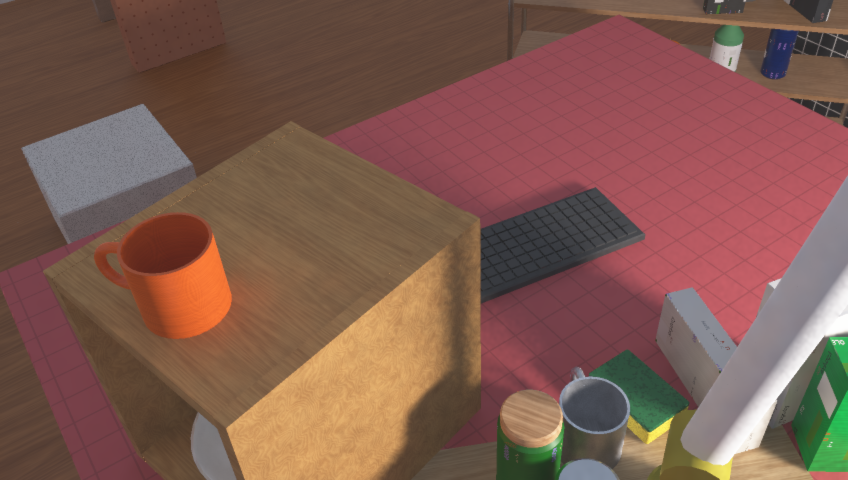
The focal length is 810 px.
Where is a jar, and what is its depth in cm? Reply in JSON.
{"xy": [529, 437], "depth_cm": 79.8}
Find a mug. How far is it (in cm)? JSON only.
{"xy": [593, 414], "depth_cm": 97.2}
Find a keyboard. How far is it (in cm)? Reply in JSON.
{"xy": [551, 241], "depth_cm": 120.1}
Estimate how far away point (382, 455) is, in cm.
85.4
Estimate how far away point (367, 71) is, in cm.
285.7
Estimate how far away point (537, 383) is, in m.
1.030
